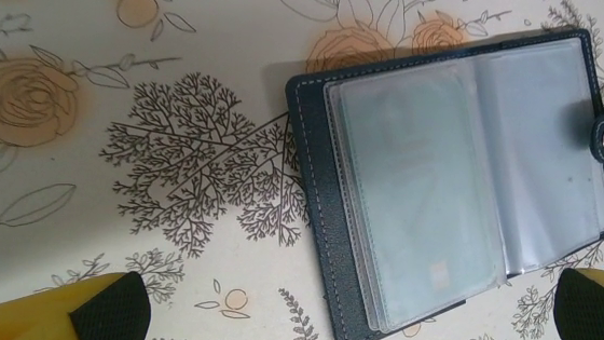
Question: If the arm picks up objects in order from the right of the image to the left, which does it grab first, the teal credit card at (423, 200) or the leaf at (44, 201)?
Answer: the teal credit card

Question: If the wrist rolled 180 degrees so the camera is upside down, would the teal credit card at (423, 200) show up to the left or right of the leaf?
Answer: left

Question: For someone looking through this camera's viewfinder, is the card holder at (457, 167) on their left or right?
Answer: right

